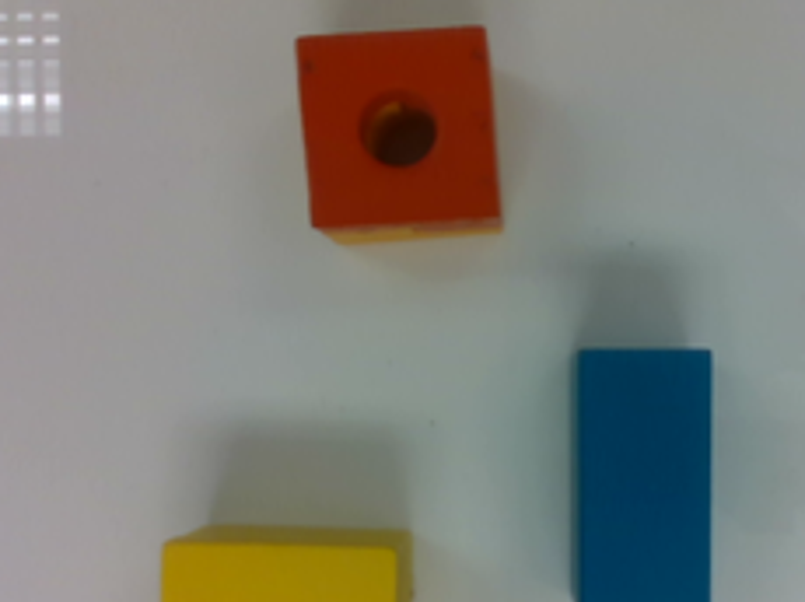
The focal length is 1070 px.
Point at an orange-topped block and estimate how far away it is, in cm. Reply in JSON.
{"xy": [397, 103], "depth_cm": 23.5}
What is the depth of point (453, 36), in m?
0.23
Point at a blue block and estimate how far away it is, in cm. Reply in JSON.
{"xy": [642, 488], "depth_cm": 23.0}
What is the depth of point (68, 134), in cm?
25.4
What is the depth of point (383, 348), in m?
0.26
